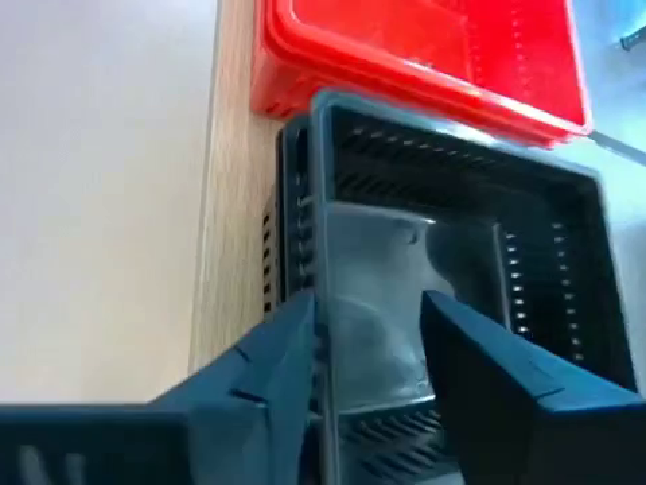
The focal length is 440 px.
[INFO] d_depth(pixel (66, 305), pixel (567, 454)) (inches): 9.0
[INFO] camera depth of pixel (451, 306) (inches): 3.7
[INFO] farther from viewpoint pixel (22, 132) vs pixel (195, 66): pixel (195, 66)
[INFO] depth of pixel (156, 276) (inches): 12.3
[INFO] range to pixel (137, 274) (inches): 12.1
[INFO] true distance pixel (195, 66) to pixel (156, 276) (inches): 7.0
